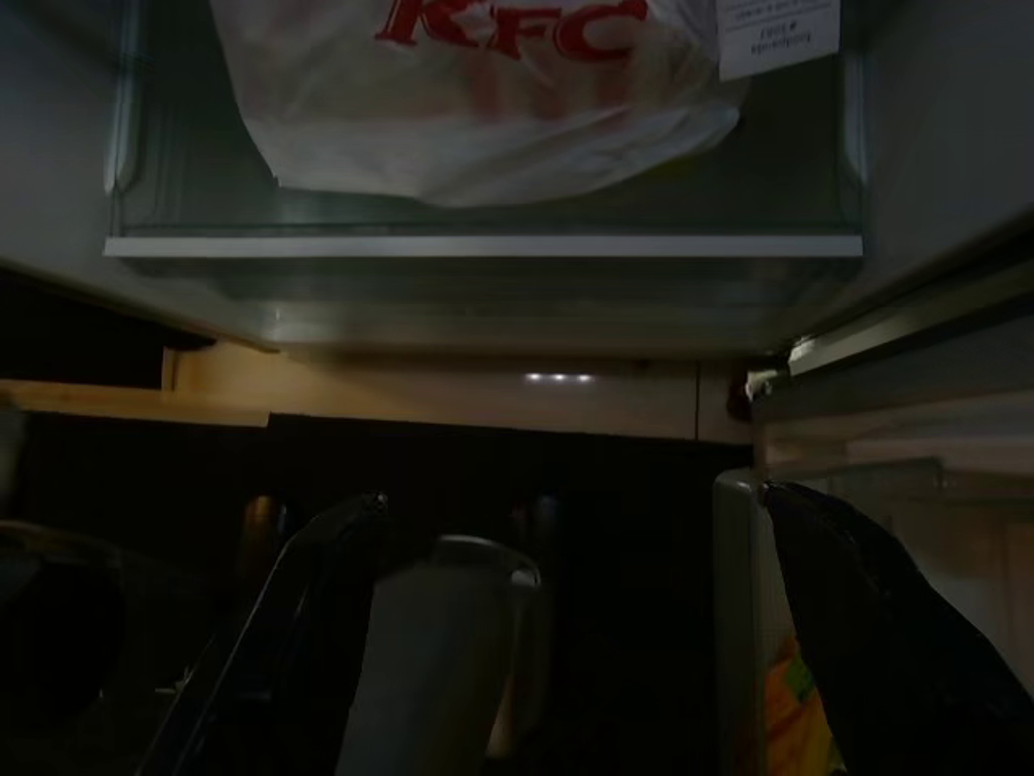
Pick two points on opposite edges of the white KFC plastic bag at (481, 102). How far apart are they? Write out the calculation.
Real size: about 23.0 cm
Edges: (238, 102), (739, 102)
Size in pixels = 739 - 238 = 501 px
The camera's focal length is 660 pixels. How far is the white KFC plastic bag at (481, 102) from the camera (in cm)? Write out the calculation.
Distance from the camera = focal length * real size / size in pixels = 660 * 23.0 / 501 = 30.3 cm
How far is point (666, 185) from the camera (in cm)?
32.4
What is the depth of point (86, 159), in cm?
35.0
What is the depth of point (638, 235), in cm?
32.4
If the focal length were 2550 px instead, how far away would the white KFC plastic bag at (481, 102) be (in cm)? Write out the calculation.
Distance from the camera = focal length * real size / size in pixels = 2550 * 23.0 / 501 = 117.1 cm
